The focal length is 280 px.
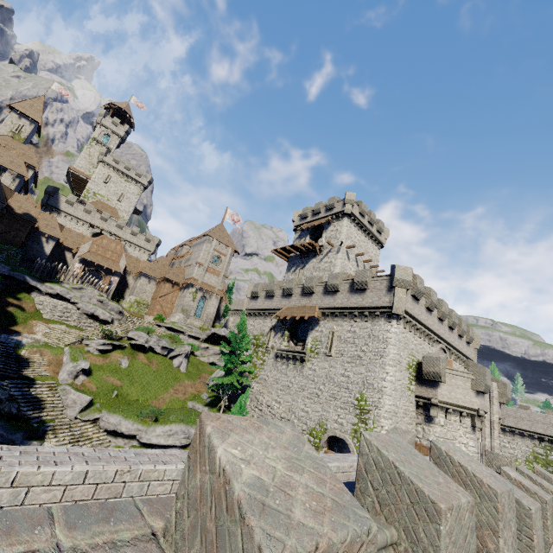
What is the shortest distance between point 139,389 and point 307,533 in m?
31.0

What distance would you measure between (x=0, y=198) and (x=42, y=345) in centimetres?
1835

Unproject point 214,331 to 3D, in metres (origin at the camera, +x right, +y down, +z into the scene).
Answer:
(-9.43, 8.38, 42.22)

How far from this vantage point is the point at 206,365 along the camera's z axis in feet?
128

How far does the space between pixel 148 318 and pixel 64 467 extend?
41.6 m

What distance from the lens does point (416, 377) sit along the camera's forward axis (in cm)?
2275

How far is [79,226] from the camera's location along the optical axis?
53.3 metres

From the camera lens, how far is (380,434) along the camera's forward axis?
4.77 m

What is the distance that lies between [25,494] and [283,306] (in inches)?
1071

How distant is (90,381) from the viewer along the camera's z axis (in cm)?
2516

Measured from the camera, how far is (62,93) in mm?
47219

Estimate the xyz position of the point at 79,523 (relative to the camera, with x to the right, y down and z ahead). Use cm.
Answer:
(-162, 202, 226)

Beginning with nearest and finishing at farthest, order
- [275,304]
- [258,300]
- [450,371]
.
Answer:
1. [450,371]
2. [275,304]
3. [258,300]

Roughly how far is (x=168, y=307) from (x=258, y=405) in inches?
992

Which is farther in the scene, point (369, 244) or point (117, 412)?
point (369, 244)

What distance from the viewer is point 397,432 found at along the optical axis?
17.2 meters

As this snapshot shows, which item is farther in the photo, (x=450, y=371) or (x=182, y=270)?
(x=182, y=270)

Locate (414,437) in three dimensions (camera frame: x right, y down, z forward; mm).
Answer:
(8434, 9862, 16922)

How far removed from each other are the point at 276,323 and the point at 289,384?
7.08 metres

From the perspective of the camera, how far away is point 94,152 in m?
63.0

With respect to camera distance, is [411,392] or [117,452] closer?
[117,452]

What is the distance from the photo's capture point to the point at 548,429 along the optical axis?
36.9 meters

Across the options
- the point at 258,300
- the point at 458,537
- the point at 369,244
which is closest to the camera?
the point at 458,537
